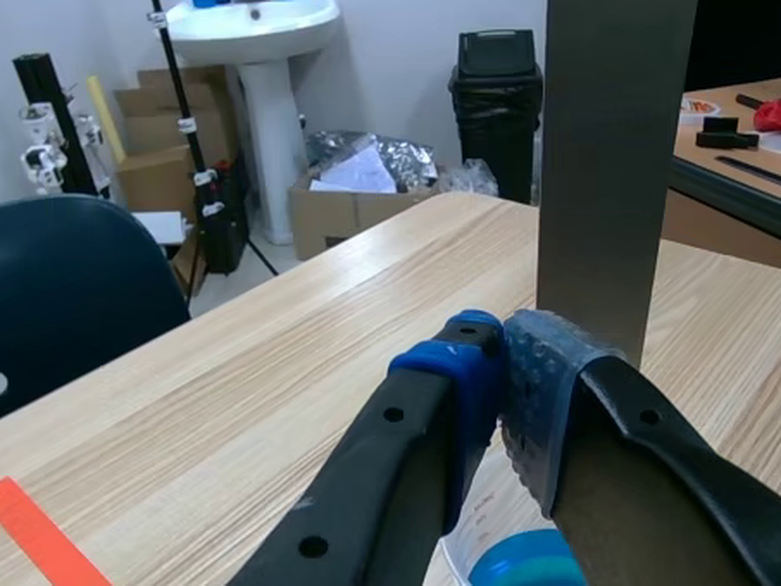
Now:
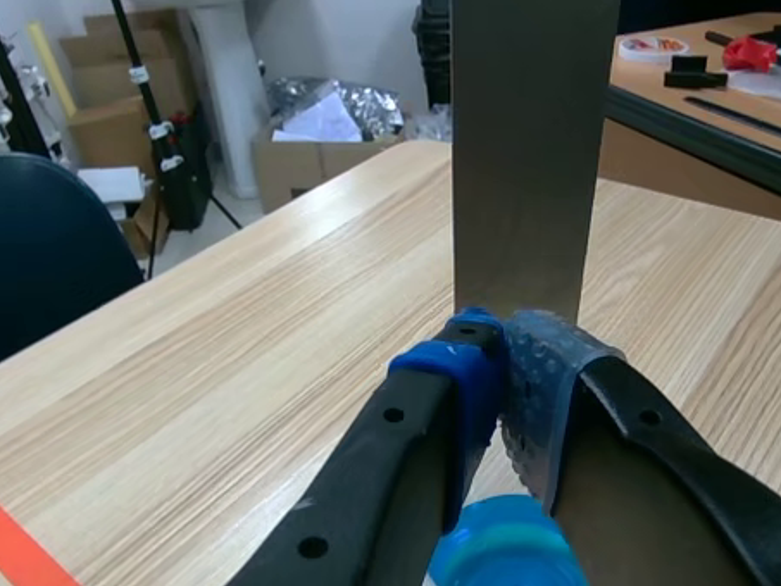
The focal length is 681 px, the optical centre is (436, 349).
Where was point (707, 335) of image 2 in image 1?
[740, 384]
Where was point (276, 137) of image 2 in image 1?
[314, 186]
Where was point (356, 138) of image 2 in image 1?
[390, 190]
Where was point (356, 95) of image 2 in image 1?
[392, 149]
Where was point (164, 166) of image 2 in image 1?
[205, 211]
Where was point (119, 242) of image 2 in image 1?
[171, 281]
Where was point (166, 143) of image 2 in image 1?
[209, 190]
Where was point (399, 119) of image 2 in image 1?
[433, 172]
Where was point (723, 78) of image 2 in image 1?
[754, 139]
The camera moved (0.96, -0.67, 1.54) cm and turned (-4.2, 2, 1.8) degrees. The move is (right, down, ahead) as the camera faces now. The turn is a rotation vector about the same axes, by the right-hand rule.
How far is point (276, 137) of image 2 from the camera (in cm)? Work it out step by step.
Match in image 1: (314, 186)
Lens distortion: small
With the camera's turn undone = (314, 186) rotated by (4.2, -2, -1.8) degrees = (281, 135)
Parallax in x = 281 − 276 = 5 px, too small to triangulate
Depth ≈ 213.9 cm
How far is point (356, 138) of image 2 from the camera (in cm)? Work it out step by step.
Match in image 1: (390, 190)
Lens distortion: small
With the camera's turn undone = (390, 190) rotated by (4.2, -2, -1.8) degrees = (359, 138)
Parallax in x = 359 − 356 = 3 px, too small to triangulate
Depth ≈ 214.5 cm
